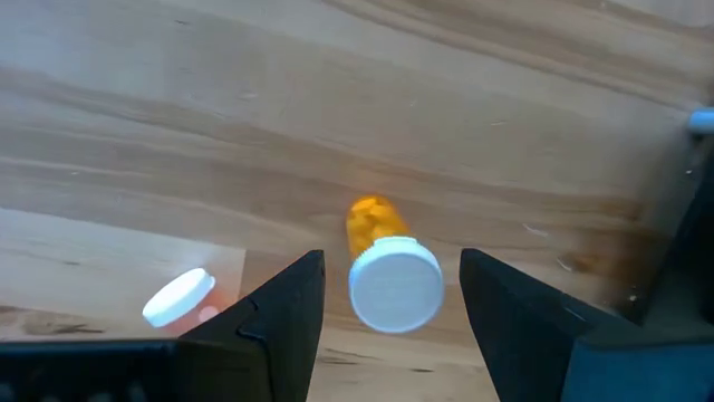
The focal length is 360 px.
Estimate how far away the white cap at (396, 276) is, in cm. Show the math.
Real size ≈ 2.7 cm
Endpoints: (396, 237), (396, 332)
Size in pixels = 332 - 237 = 95 px
Depth = focal length * real size / size in pixels = 360 * 2.7 / 95 = 10.2 cm
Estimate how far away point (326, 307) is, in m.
0.169
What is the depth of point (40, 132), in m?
0.134
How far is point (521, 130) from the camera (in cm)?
15.6
